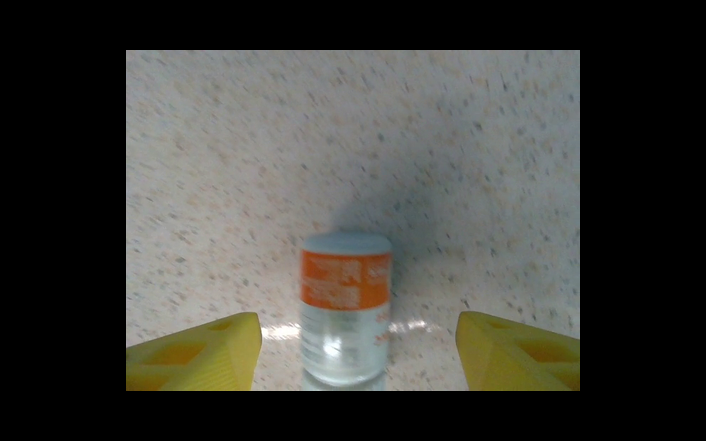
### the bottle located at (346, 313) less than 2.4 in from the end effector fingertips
yes

